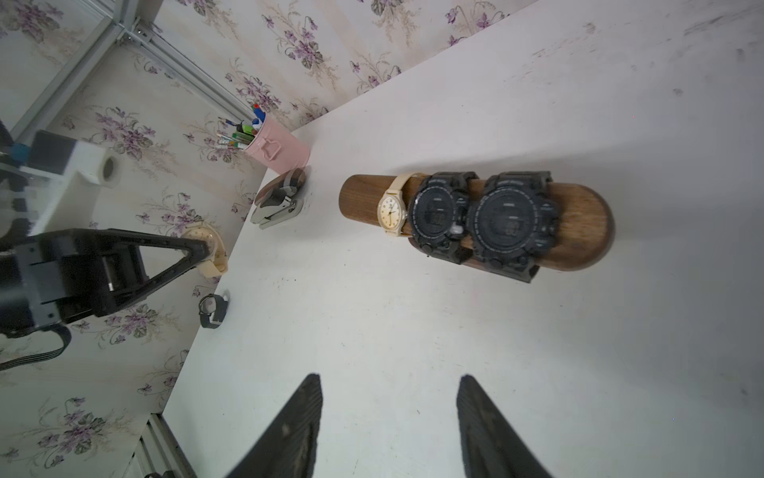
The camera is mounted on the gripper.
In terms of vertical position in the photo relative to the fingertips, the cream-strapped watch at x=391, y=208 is further up.
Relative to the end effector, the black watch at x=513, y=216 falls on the right.
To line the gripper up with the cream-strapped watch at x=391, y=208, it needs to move 4 mm to the right.
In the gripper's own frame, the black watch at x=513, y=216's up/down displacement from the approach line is 25 mm up.
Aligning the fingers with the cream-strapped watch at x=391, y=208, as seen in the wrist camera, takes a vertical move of 1 mm up.
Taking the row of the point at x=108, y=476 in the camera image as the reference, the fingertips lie above it.
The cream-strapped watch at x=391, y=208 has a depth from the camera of 244 mm.
